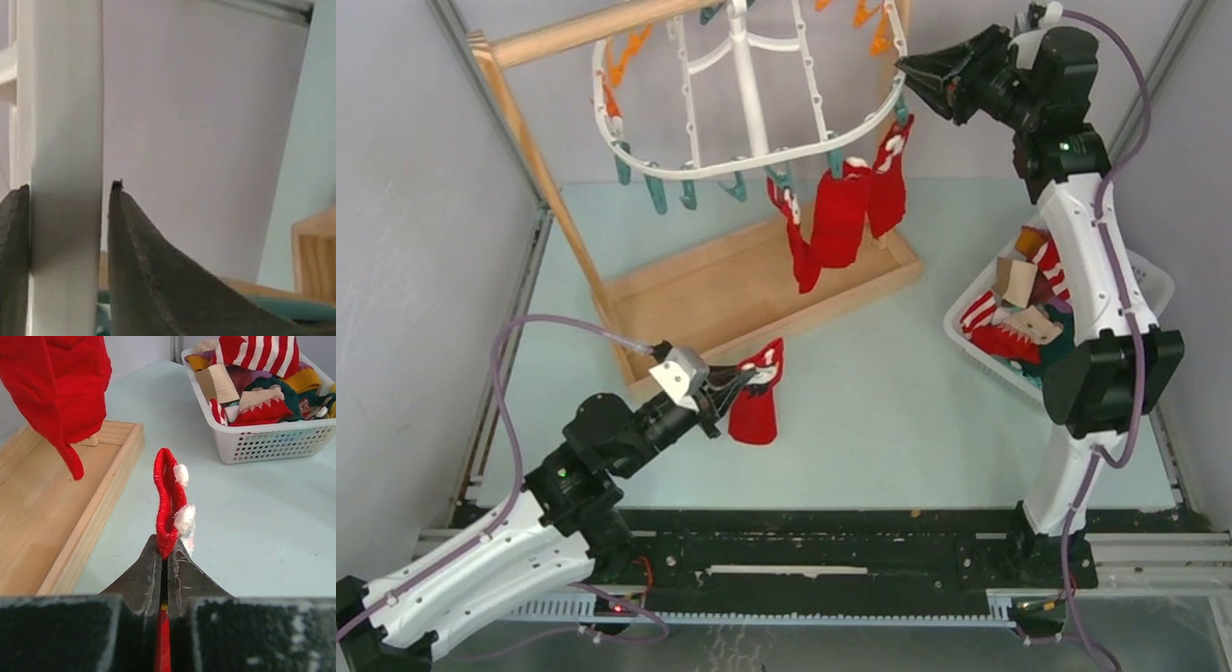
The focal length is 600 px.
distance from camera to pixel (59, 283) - 14 cm.
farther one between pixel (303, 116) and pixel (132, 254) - Pixel (303, 116).
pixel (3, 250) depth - 10 cm.
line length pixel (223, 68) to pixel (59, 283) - 83 cm.
